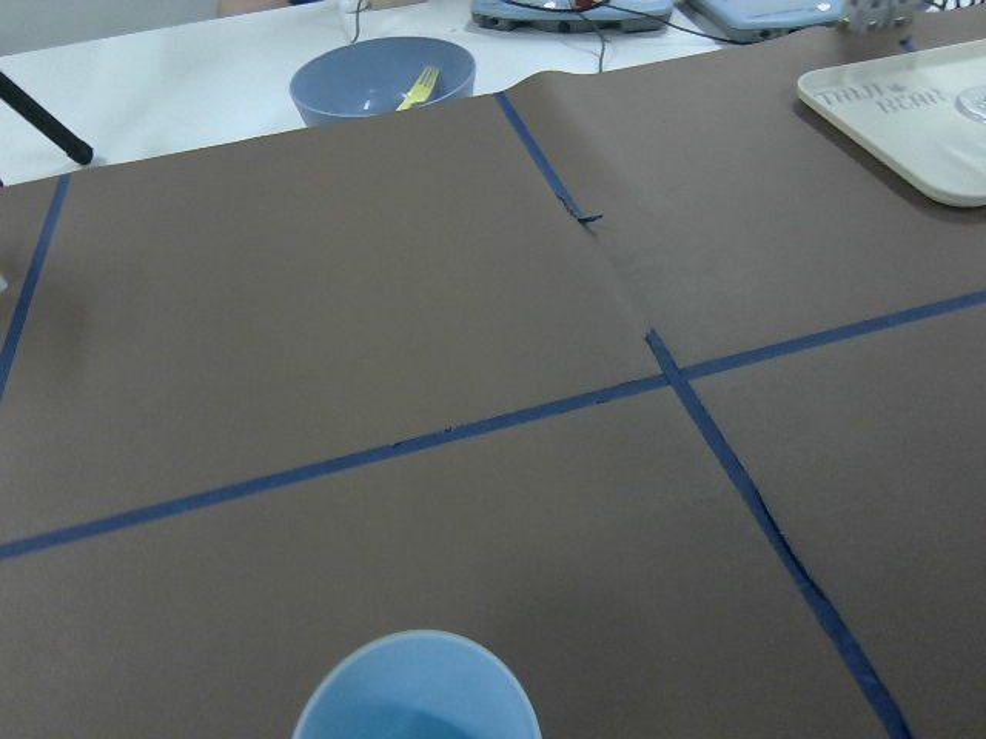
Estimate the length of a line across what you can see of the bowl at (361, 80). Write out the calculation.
Actual size ~ 19.5 cm
Edge pixels: (292, 93), (473, 58)
Size in pixels = sqrt((473 - 292)**2 + (93 - 58)**2) = 184 px
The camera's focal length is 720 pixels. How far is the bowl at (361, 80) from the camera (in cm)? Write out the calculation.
Distance from the camera = focal length * actual size / size in pixels = 720 * 19.5 / 184 = 76.3 cm
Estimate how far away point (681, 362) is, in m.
0.42
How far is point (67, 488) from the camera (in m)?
0.39
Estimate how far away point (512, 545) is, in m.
0.35
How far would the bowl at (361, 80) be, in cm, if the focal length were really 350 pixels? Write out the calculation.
Distance from the camera = focal length * actual size / size in pixels = 350 * 19.5 / 184 = 37.1 cm
